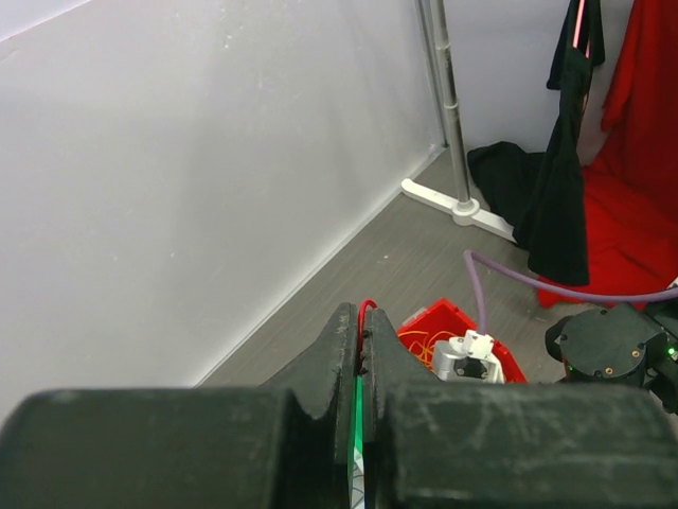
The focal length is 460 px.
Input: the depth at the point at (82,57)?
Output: 595 millimetres
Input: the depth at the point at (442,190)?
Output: 1032 millimetres
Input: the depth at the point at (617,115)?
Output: 761 millimetres
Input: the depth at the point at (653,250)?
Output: 721 millimetres
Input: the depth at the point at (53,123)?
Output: 595 millimetres
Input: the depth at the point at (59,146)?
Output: 608 millimetres
